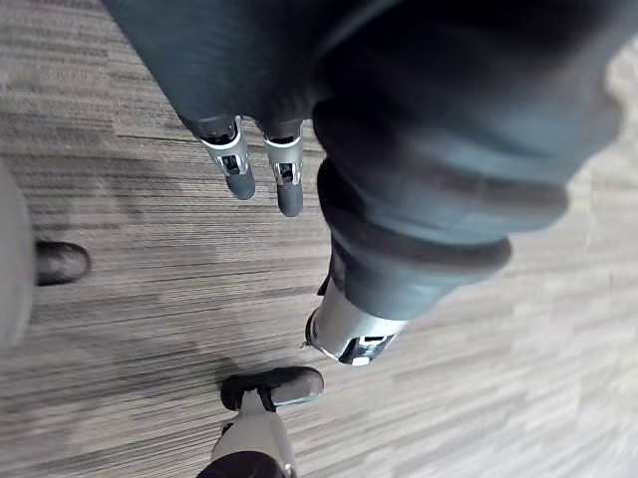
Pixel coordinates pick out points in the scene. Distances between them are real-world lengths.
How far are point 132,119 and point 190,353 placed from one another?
0.394 meters

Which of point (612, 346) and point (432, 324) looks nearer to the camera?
point (432, 324)

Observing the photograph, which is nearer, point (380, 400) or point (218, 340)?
point (218, 340)

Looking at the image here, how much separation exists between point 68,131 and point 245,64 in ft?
1.717

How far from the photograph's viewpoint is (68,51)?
0.421 m

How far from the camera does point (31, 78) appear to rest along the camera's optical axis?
0.407 metres

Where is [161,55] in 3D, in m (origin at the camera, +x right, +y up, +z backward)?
(-0.041, 0.049, -0.075)

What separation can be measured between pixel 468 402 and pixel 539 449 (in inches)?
18.44

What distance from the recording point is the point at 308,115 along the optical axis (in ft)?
0.317

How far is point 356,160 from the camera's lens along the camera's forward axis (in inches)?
2.50

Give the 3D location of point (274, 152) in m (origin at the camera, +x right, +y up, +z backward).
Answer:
(-0.027, 0.051, -0.157)

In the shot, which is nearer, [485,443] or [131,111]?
[131,111]

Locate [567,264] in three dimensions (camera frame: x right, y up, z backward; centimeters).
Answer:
(80.0, -4.5, -99.5)

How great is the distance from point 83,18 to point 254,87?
0.559 m

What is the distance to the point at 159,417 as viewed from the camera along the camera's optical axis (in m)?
0.522

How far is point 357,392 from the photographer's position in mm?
686

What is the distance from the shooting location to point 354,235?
76mm

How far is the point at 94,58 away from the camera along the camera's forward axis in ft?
1.427

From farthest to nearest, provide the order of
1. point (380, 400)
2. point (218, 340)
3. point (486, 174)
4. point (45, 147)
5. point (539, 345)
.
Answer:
point (539, 345), point (380, 400), point (218, 340), point (45, 147), point (486, 174)

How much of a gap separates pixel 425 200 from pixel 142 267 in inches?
21.08

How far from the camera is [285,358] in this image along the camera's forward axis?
60.4 centimetres

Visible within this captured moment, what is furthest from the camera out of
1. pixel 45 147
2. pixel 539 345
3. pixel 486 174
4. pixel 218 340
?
pixel 539 345

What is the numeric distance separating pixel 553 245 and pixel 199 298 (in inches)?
40.70
